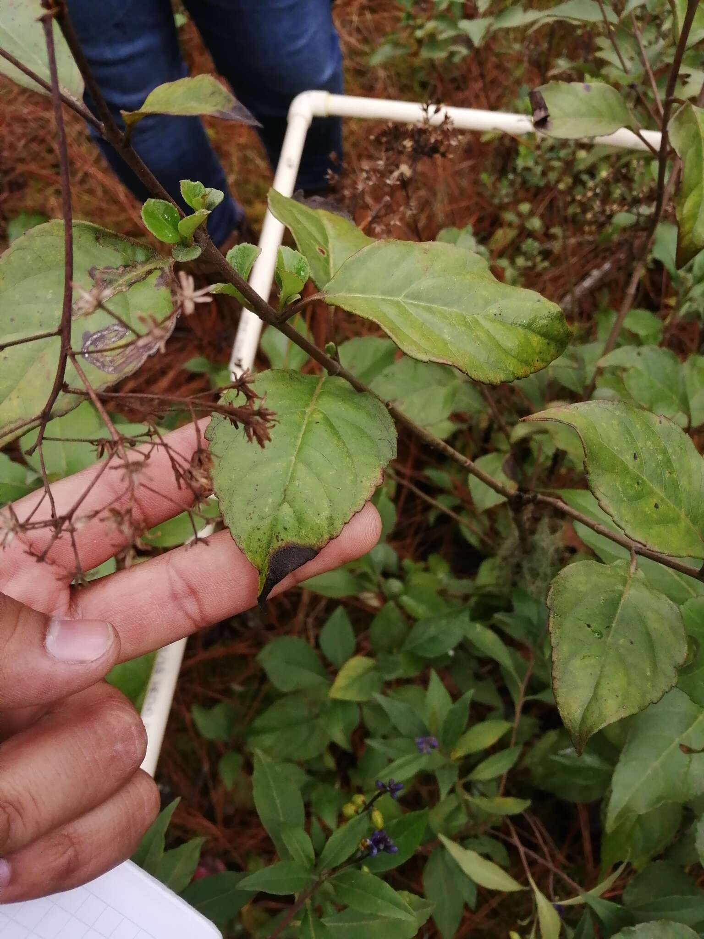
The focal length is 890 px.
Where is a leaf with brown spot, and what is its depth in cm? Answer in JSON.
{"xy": [299, 468], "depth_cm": 22.7}
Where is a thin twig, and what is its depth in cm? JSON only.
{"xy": [68, 250], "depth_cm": 18.9}
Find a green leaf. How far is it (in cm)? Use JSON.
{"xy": [450, 309], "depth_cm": 23.3}
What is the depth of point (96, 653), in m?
0.268
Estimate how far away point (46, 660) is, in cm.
26.2
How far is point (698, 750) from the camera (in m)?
0.297
